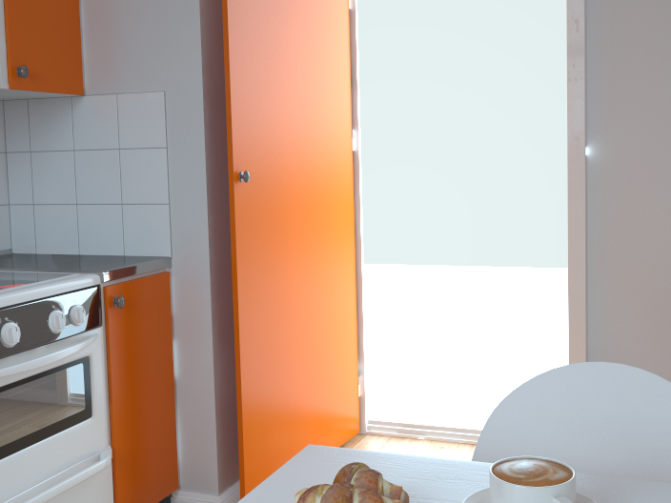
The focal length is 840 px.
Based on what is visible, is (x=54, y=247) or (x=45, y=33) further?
(x=54, y=247)

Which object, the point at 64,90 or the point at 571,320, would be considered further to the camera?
the point at 571,320

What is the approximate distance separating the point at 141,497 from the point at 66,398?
517 millimetres

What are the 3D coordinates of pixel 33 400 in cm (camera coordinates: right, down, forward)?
(-79, 39, 227)

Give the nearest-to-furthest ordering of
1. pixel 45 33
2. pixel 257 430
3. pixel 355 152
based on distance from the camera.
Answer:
1. pixel 45 33
2. pixel 257 430
3. pixel 355 152

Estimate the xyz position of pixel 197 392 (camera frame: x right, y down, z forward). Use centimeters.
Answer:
(-46, 47, 287)

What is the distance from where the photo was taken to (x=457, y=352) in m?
9.63

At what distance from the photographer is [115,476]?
8.53 feet

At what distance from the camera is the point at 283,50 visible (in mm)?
2962

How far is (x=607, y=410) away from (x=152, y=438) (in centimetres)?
186

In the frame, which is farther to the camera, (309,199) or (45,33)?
(309,199)

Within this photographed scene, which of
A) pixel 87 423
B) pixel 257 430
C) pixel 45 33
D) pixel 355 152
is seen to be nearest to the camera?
pixel 87 423

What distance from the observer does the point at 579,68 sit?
10.3 ft

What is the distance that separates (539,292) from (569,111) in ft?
35.0

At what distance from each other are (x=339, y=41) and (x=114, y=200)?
1.11 metres

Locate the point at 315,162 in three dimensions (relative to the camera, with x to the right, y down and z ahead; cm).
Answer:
(-8, -34, 319)

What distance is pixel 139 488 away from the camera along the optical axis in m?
2.71

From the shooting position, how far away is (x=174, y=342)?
2.88 m

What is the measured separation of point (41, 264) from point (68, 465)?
2.22ft

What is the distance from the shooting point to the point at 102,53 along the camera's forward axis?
2862 mm

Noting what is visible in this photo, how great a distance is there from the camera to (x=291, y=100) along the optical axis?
3.02m

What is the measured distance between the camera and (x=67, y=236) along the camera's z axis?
2995 millimetres

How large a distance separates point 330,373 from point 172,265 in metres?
0.85
